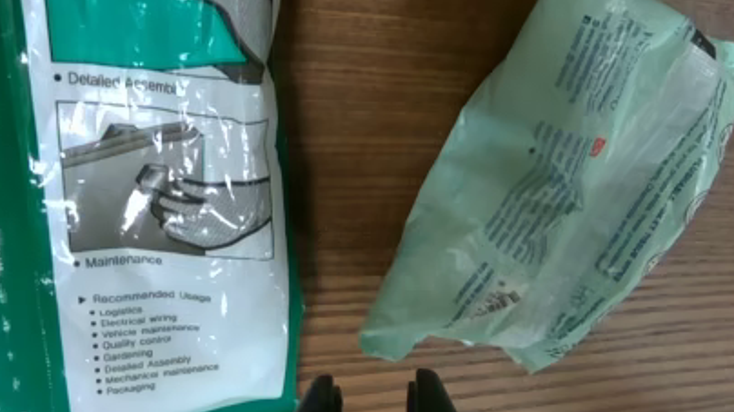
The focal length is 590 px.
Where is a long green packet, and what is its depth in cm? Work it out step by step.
Position in the image: (567, 184)
Opposite edges: (462, 110), (670, 243)
Size in the image = √((670 − 462)² + (243 − 110)²) = 247 px
Real size ≈ 6.6 cm
Depth = focal length × real size / size in the image = 590 × 6.6 / 247 = 15.8 cm
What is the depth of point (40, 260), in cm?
14.4
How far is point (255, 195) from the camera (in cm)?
14.3
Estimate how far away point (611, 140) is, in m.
0.14
